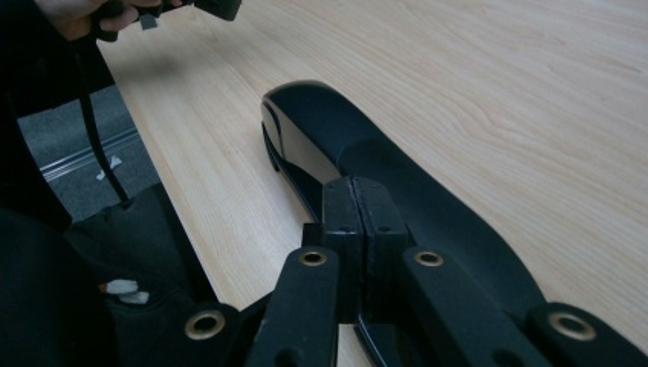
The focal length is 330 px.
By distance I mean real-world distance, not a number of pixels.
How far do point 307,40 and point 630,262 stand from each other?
1.171 feet

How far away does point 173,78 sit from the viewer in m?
0.37

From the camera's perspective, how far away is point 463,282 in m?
0.06

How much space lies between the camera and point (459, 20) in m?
0.40

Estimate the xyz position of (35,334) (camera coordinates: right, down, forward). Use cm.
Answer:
(-16.7, 8.8, 19.2)

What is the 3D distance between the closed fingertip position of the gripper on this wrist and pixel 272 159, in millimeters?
158

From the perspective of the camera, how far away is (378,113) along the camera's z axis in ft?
0.98

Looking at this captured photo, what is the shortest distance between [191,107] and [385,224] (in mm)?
301

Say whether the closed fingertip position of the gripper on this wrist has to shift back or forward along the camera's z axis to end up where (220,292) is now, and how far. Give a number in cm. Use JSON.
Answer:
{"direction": "forward", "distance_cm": 9.0}

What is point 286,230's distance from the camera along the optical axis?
227mm

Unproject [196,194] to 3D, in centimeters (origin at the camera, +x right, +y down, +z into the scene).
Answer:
(-9.7, 0.9, 25.5)

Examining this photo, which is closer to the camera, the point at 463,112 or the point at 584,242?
the point at 584,242

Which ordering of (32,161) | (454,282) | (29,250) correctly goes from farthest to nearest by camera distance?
(32,161)
(29,250)
(454,282)

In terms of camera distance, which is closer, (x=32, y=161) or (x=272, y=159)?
(x=272, y=159)

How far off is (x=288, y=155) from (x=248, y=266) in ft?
0.26

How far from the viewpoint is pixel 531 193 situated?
0.23 m

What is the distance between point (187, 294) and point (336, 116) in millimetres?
223

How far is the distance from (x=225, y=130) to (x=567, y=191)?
27.4 centimetres

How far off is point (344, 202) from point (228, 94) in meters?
0.28

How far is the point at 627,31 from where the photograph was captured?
1.154 feet

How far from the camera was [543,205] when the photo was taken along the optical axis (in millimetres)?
223

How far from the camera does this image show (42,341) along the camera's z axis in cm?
19.1

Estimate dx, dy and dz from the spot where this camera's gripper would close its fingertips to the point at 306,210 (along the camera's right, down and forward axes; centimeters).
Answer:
(-2.0, 1.2, 11.4)

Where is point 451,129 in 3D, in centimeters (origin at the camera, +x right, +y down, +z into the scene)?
(10.8, -4.5, 27.9)

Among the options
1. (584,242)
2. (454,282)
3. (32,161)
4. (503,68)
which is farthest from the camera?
(32,161)

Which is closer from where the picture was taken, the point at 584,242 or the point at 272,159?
the point at 584,242

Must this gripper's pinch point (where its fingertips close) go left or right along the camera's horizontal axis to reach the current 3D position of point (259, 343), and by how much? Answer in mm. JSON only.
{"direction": "left", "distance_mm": 18}
